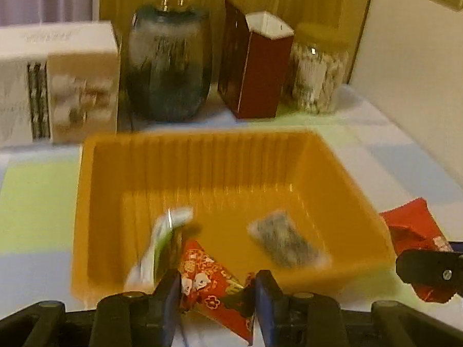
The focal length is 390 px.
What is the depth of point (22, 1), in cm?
112.3
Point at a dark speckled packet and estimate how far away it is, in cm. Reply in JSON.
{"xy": [285, 243], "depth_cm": 36.2}
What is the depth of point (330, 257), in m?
0.38
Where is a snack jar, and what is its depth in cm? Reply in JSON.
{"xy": [318, 70], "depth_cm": 57.9}
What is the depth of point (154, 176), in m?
0.42
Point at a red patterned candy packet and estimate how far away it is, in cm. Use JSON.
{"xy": [212, 287], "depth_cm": 14.1}
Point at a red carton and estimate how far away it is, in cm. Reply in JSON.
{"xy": [254, 63], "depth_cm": 51.9}
